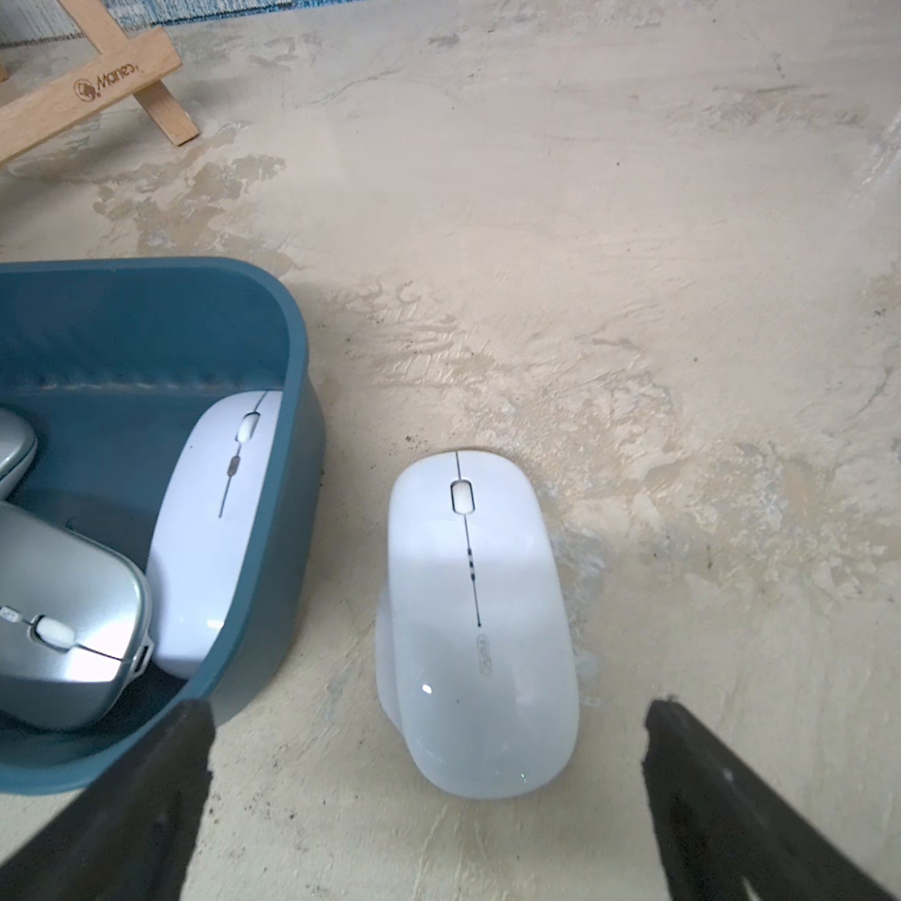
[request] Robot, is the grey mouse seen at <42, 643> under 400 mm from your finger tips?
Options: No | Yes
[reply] Yes
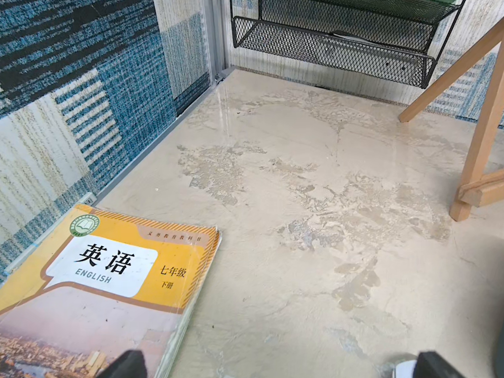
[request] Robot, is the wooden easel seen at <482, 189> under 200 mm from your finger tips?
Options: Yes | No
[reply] No
